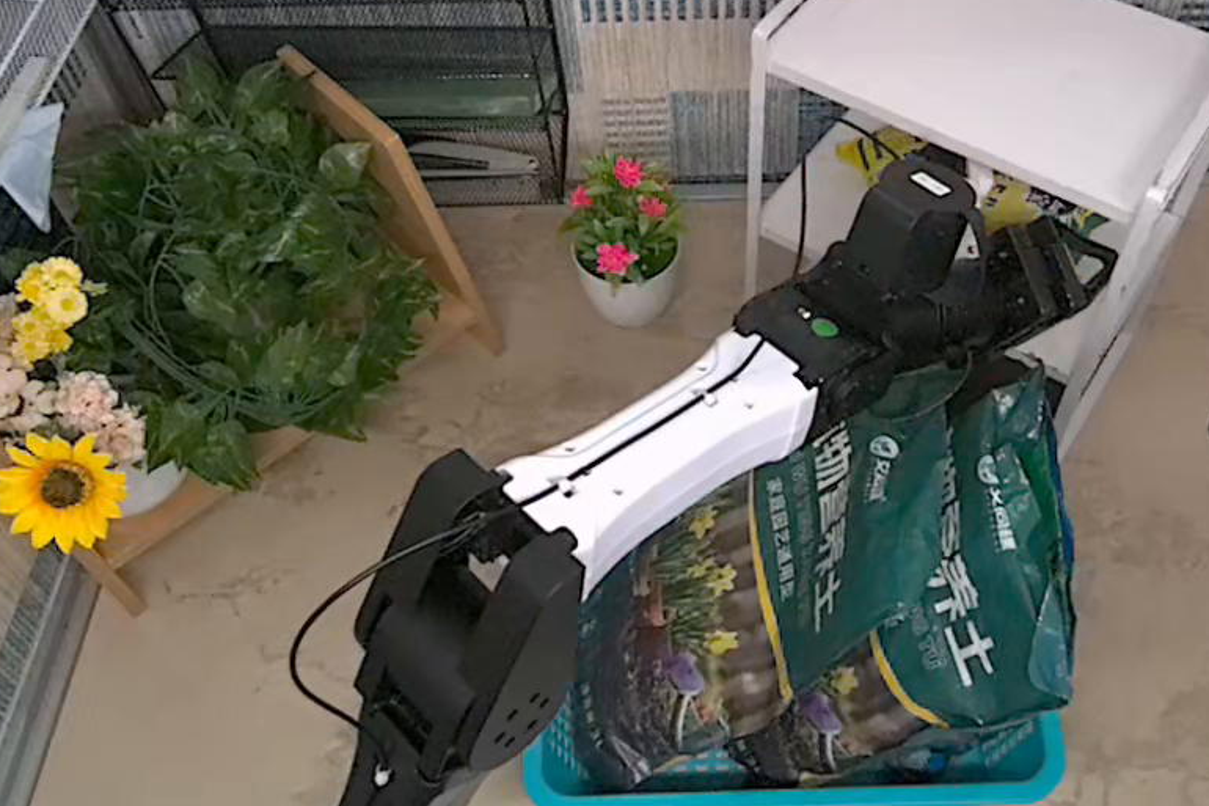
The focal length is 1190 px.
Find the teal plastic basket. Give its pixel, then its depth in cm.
(578, 765), 83.1 cm
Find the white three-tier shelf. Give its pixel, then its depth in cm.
(1071, 91), 81.1 cm
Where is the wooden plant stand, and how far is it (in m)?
(457, 297), 1.025 m
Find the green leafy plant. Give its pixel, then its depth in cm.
(239, 266), 86.2 cm
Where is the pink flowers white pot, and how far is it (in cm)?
(625, 234), 100.5 cm
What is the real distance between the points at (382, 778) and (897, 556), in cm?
29.5
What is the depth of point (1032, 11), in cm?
87.7
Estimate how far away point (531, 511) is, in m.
0.541
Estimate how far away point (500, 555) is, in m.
0.574
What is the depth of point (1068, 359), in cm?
87.3
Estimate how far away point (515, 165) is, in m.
1.113
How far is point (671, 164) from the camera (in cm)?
124.5
